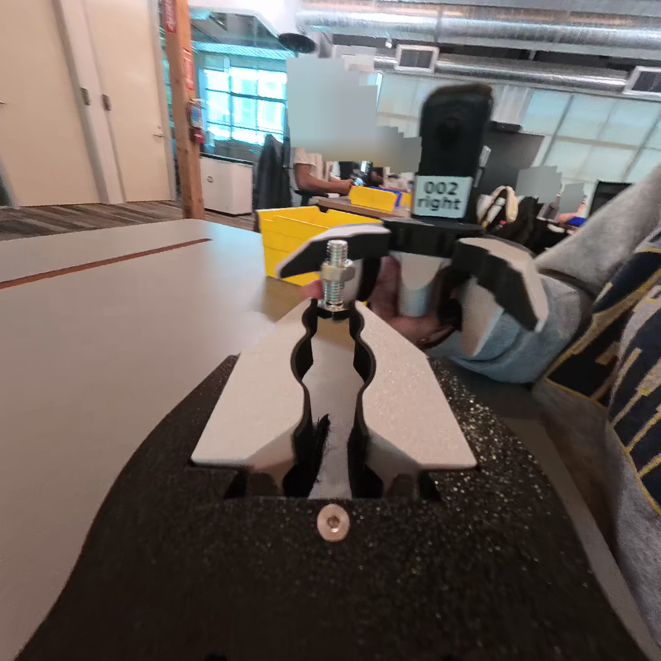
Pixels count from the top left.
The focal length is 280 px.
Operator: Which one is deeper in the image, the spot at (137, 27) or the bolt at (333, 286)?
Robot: the spot at (137, 27)
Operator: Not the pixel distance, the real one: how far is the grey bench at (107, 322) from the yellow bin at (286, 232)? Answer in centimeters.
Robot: 25.1cm
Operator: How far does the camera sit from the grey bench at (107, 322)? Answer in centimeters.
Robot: 28.8cm
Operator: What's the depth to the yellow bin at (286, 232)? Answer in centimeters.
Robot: 41.7cm
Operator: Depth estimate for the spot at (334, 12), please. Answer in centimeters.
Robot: 399.7cm
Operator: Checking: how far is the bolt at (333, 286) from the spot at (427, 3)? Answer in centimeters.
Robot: 570.8cm
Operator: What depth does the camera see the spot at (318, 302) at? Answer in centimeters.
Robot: 14.4cm
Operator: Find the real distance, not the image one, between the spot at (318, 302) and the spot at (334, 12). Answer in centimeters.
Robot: 597.6cm
